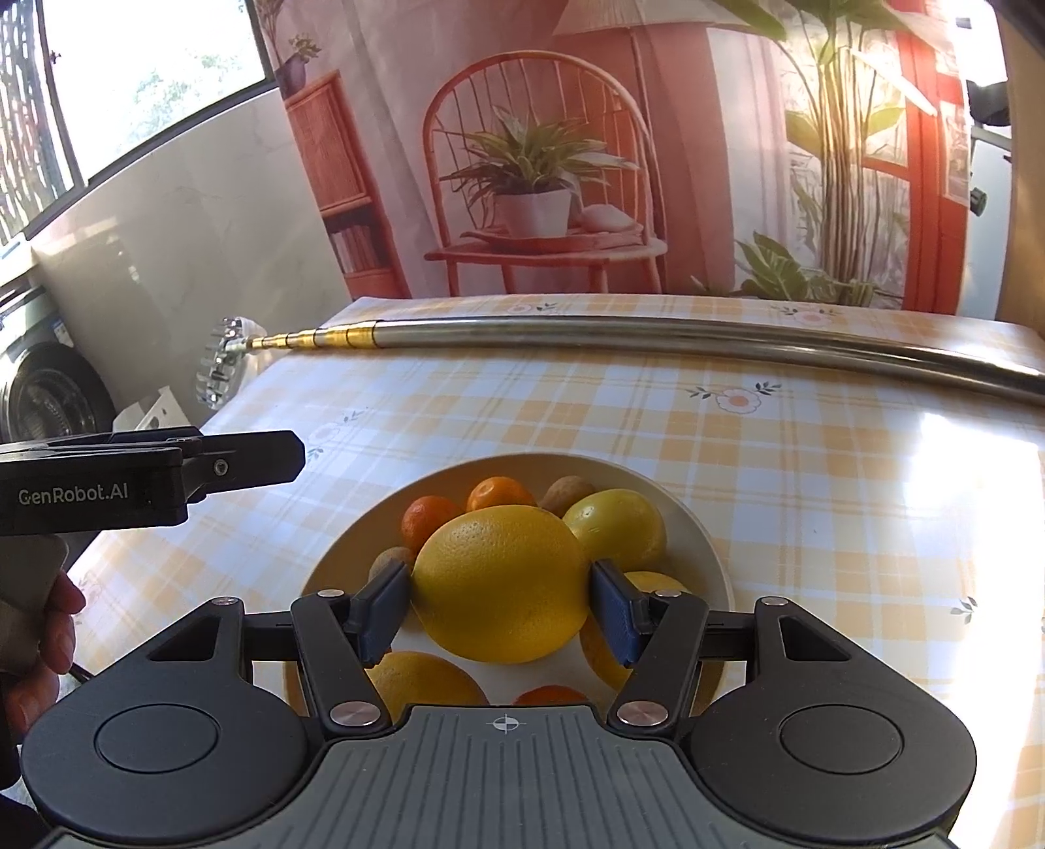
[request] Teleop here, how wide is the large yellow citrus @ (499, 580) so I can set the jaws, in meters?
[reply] I'd say 0.045m.
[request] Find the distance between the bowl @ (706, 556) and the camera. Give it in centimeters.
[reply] Depth: 19.2cm.
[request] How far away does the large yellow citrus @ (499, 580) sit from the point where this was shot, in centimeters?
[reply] 11.6cm from the camera.
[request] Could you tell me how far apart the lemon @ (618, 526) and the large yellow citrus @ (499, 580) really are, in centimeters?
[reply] roughly 9.1cm
